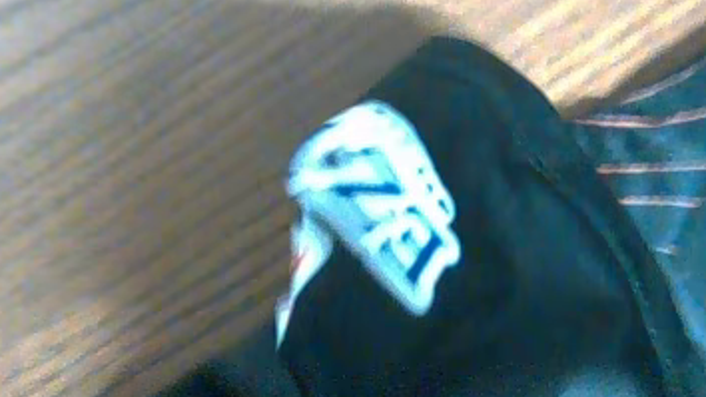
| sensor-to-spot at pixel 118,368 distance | 17.4 cm |
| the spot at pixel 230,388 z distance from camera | 17.1 cm |
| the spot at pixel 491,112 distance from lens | 17.1 cm |
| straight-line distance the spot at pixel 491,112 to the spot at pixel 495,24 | 2.9 cm |
